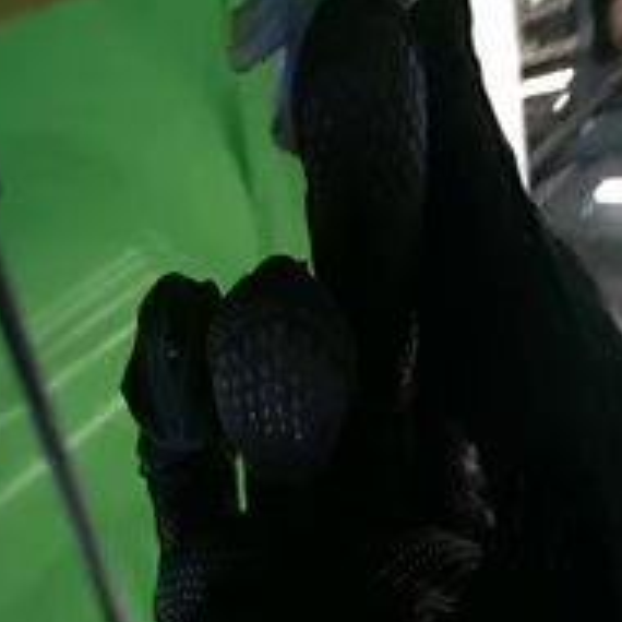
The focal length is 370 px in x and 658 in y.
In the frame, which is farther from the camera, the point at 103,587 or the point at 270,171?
the point at 270,171

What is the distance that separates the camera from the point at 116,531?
3.854ft

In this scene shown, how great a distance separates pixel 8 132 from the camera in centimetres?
96.4

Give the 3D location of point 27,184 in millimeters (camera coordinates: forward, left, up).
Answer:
(992, 756, 190)

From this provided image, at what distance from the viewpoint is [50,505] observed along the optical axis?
1120 millimetres

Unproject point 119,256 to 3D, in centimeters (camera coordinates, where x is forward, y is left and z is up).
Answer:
(110.7, 57.0, 9.1)

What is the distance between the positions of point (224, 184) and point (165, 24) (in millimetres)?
318

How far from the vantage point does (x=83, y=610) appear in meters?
1.189

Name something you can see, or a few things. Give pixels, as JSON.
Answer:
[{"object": "blue flower", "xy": [260, 21]}]

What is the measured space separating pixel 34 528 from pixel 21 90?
70.5 cm

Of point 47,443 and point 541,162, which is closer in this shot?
point 47,443

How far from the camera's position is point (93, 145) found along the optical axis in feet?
3.446

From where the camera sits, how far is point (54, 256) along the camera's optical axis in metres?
1.032

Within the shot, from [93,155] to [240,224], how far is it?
44.8 centimetres

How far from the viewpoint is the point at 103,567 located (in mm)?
387

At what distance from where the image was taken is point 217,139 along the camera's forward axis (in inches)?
48.20

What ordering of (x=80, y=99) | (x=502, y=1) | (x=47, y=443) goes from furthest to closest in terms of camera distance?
(x=502, y=1) → (x=80, y=99) → (x=47, y=443)

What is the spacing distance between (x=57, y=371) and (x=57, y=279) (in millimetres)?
147
